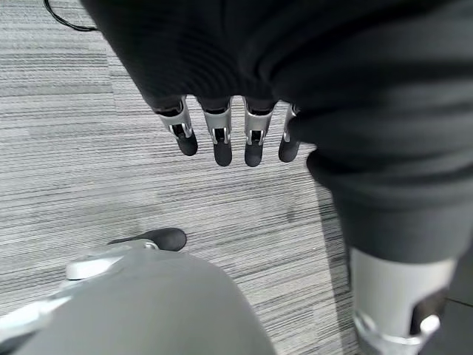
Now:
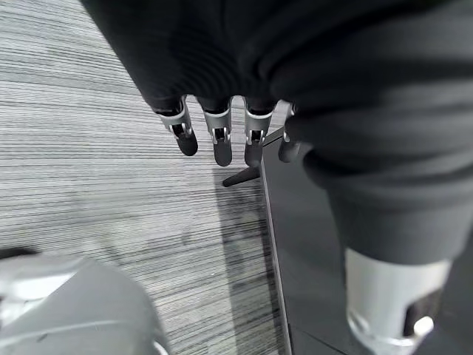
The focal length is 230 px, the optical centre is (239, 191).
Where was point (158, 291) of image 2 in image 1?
[274, 260]
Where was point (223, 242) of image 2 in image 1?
[321, 222]
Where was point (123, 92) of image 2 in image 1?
hidden
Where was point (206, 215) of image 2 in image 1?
[306, 198]
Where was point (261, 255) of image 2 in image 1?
hidden
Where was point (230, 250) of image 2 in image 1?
[327, 228]
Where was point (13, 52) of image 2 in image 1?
hidden
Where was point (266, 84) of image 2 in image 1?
on the gripper
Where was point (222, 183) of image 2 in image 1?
hidden
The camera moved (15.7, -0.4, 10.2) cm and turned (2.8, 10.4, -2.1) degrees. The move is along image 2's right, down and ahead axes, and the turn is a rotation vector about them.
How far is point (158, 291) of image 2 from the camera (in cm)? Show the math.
In image 1: (274, 260)
Lens distortion: small
Without the rotation = (274, 260) rotated by (-2.8, -10.4, 2.1) degrees = (229, 272)
Disparity in x = 229 - 158 = 71 px
Pixels from centre = 229 - 239 = -10 px
Depth = (focal length * move right - pixels from centre * move ahead) / disparity = (230 * 15.7 - (-10) * 10.2) / 71 = (3611 - (-102)) / 71 = 3713 / 71 = 52.3 cm
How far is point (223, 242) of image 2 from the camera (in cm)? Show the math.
In image 1: (321, 222)
Lens distortion: small
Without the rotation = (321, 222) rotated by (-2.8, -10.4, 2.1) degrees = (275, 234)
Disparity in x = 275 - 223 = 52 px
Pixels from centre = 275 - 239 = 36 px
Depth = (focal length * move right - pixels from centre * move ahead) / disparity = (230 * 15.7 - 36 * 10.2) / 52 = (3611 - 367.2) / 52 = 3243.8 / 52 = 62.4 cm
